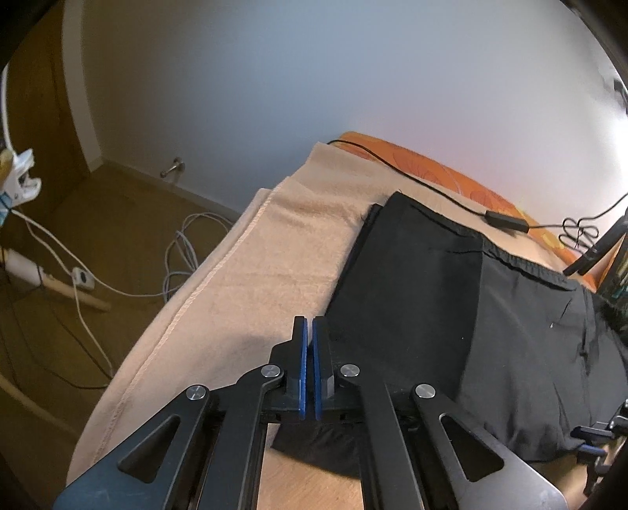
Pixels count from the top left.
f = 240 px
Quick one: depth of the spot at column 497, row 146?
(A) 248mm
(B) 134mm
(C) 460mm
(A)
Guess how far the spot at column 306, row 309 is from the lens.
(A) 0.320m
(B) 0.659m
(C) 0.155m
(C)
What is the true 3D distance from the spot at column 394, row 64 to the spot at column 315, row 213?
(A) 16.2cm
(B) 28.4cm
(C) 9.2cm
(B)
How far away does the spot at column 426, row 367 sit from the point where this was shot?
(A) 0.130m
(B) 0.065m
(A)
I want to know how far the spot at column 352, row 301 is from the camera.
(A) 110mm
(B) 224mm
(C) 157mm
(C)
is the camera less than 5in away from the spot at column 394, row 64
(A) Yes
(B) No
(B)
